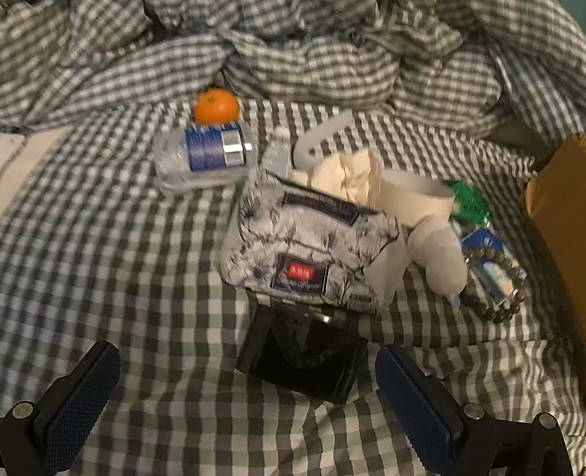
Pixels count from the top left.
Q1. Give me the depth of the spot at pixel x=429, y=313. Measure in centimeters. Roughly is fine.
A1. 23

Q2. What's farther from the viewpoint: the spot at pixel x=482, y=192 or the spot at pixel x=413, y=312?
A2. spot at pixel x=482, y=192

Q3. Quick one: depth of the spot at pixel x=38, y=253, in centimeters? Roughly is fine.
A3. 20

